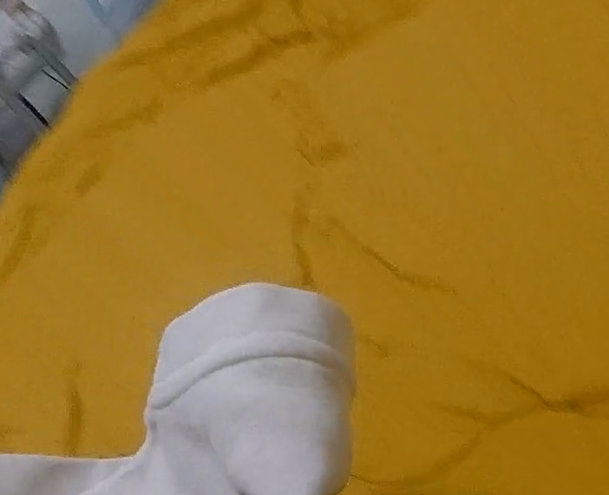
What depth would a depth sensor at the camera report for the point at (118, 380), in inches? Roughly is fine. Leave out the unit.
19
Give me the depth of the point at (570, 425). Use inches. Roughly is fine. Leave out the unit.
9
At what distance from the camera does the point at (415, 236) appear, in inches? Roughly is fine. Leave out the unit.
15
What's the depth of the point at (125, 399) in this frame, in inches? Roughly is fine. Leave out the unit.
18
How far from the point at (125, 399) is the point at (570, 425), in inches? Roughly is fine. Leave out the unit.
13
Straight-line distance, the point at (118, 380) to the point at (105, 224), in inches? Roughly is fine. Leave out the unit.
14
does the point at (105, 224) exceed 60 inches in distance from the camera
no
